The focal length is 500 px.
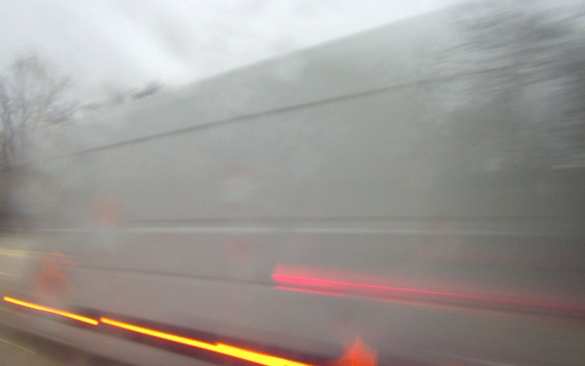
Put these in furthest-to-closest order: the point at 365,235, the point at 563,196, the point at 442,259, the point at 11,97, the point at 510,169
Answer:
1. the point at 11,97
2. the point at 365,235
3. the point at 442,259
4. the point at 510,169
5. the point at 563,196

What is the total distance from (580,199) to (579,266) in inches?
9.5

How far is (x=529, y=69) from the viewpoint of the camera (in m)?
2.12

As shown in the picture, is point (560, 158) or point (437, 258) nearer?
point (560, 158)

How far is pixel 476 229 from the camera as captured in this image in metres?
2.11

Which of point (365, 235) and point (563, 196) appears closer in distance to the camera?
point (563, 196)

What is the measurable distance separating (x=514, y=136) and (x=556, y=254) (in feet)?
1.58

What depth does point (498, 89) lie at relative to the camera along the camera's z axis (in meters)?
2.17

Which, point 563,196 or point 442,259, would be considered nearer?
point 563,196

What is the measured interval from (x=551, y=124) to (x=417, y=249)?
0.73 metres

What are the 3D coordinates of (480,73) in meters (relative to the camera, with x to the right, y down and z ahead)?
(0.81, -0.46, 2.22)

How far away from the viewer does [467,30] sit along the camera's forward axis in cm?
230

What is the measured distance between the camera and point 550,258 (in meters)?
1.95

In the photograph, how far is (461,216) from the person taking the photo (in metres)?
2.15

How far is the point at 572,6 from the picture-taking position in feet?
6.67

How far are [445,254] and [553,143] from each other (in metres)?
0.60

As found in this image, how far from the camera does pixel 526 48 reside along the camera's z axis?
2.12 meters

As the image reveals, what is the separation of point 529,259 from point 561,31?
88 cm

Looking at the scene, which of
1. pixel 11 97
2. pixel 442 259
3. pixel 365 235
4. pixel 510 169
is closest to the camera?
pixel 510 169

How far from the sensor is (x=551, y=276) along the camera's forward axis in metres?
1.92

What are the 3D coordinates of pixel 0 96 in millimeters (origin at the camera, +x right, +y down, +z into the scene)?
(-20849, -5970, 35186)

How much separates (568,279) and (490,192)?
424mm

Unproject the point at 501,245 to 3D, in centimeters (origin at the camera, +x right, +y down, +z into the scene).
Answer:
(84, 25, 205)
